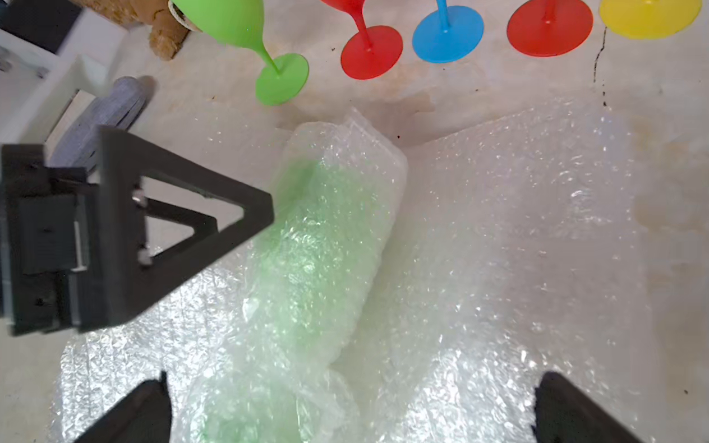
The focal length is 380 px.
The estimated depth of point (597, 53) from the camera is 33.9 cm.
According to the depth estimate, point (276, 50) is 49.1 cm from the camera.
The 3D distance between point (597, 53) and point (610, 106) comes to 5.6 cm.
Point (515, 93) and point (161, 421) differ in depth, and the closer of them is point (161, 421).
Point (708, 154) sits 28.1 cm from the camera.
